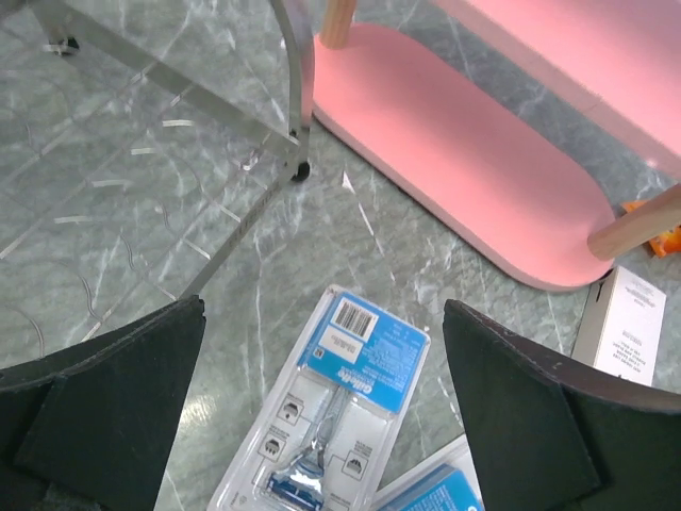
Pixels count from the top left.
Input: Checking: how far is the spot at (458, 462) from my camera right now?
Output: 33 cm
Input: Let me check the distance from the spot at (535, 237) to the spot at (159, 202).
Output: 36 cm
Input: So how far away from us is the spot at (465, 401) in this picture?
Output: 12 cm
